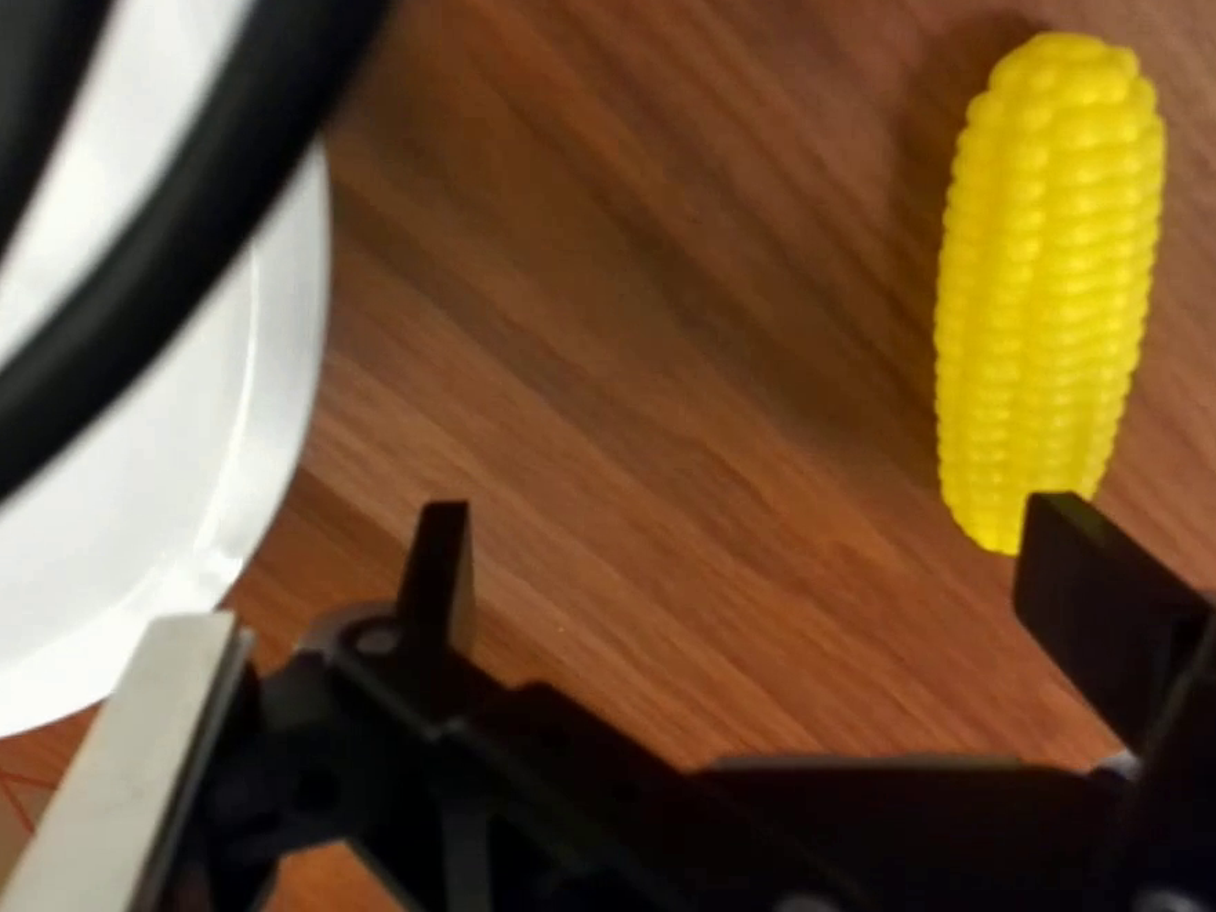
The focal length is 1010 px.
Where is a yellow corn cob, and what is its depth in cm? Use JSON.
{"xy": [1055, 189], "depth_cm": 14.8}
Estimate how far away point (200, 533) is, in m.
0.17
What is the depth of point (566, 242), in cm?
18.8
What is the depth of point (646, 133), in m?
0.18
